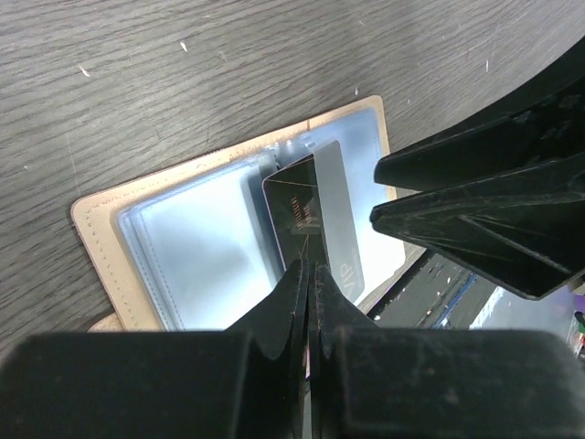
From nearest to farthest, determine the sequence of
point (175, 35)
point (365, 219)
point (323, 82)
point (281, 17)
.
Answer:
point (175, 35) → point (281, 17) → point (323, 82) → point (365, 219)

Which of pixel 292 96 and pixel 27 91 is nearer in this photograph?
pixel 27 91

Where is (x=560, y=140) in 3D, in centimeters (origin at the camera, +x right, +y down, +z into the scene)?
(11.3, -3.3, 16.0)

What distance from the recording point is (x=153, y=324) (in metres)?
0.147

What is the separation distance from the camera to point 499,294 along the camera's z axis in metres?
0.390

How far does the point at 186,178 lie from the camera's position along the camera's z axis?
147 millimetres

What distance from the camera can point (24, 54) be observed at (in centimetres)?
11.1

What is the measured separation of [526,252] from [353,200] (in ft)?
0.278

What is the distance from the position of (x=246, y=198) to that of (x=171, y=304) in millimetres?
50

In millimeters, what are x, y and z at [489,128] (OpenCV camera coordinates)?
(82, -38, 160)

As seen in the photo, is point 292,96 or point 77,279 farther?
point 292,96

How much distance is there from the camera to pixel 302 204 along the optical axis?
17.7 centimetres

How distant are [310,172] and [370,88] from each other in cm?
6.7

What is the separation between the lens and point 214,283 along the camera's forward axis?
0.159 meters

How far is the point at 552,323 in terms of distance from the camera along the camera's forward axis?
1.884 ft

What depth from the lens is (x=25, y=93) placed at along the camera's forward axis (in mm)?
113

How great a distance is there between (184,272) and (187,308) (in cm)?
1.5

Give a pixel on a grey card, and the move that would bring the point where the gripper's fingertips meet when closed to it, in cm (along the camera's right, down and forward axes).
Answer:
[342,219], offset (2.0, -1.9, 5.0)
